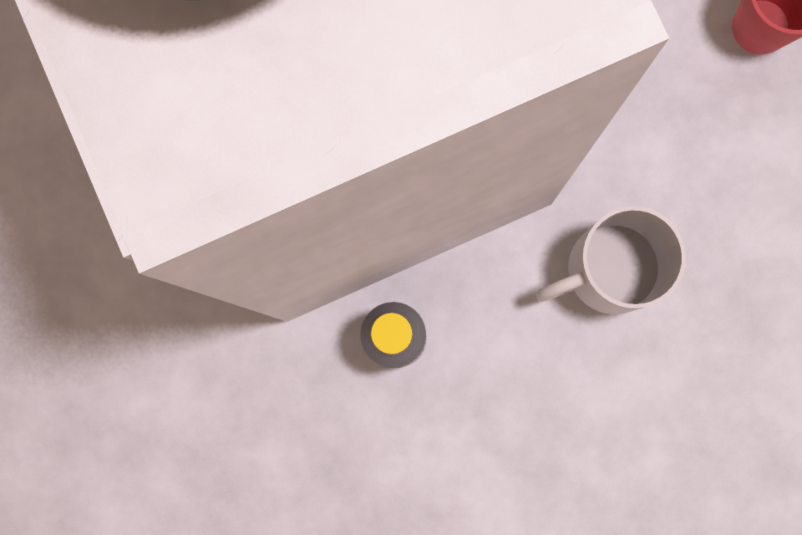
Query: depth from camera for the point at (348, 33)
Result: Approximately 49.6 centimeters
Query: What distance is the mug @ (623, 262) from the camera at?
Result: Approximately 97.5 centimeters
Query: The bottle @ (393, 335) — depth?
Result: Approximately 86.6 centimeters
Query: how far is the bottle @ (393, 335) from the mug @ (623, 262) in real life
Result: Approximately 22.7 centimeters
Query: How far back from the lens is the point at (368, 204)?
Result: Approximately 57.2 centimeters
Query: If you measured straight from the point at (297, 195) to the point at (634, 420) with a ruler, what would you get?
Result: Approximately 55.6 centimeters
